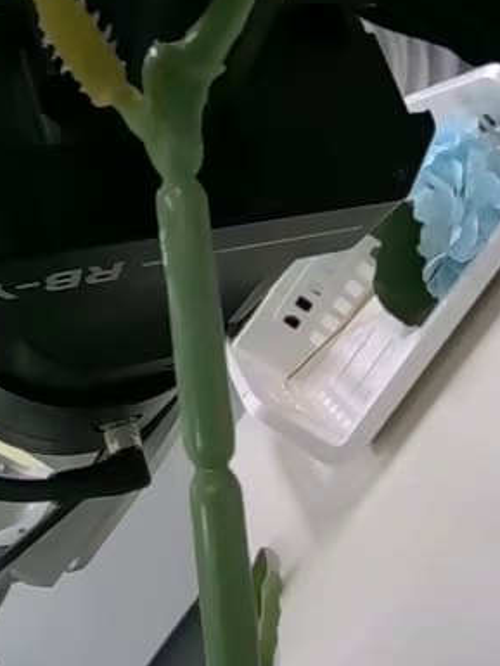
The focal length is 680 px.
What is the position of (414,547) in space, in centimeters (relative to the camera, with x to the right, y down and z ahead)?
(12.0, 15.7, 48.9)

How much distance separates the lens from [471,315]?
619 mm

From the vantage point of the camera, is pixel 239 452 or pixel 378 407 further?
pixel 239 452

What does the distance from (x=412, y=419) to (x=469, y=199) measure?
195mm

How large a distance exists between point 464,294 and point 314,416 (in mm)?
219

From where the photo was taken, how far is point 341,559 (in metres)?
0.564

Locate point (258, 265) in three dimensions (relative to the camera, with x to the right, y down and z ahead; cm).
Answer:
(0.2, -1.4, 14.4)

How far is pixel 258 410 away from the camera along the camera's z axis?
603mm

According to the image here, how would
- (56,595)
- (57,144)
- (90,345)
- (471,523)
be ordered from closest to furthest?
1. (57,144)
2. (90,345)
3. (471,523)
4. (56,595)

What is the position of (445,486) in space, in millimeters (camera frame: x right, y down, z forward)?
(145, 115, 501)

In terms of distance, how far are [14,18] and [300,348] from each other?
2.384ft

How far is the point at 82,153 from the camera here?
11.5cm

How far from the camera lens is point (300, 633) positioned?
0.548 m

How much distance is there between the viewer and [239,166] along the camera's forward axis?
12.5 cm

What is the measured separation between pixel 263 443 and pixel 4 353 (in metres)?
0.749

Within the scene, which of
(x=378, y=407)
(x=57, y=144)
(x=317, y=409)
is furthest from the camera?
(x=317, y=409)

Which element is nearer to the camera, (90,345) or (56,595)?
(90,345)

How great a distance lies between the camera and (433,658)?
407 mm

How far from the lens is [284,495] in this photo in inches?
28.92

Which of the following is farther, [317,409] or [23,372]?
[317,409]

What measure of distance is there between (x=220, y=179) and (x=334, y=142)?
0.026m

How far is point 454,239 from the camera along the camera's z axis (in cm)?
58.0
